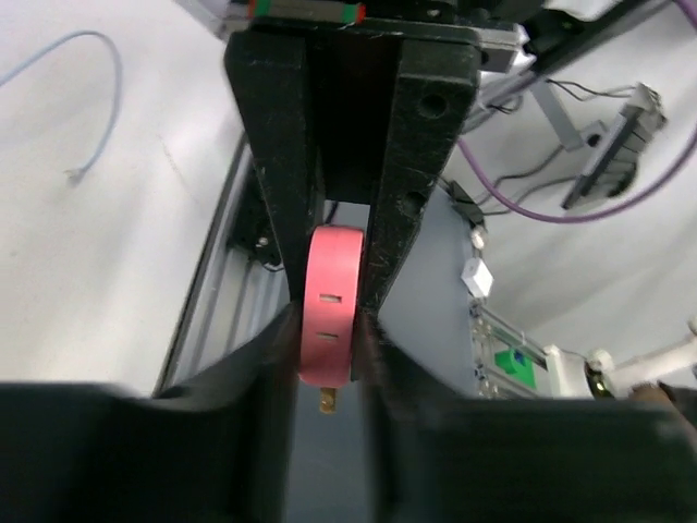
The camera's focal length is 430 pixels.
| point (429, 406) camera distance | 4.0 cm |
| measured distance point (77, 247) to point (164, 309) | 9.0 cm |
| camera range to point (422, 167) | 12.3 cm |
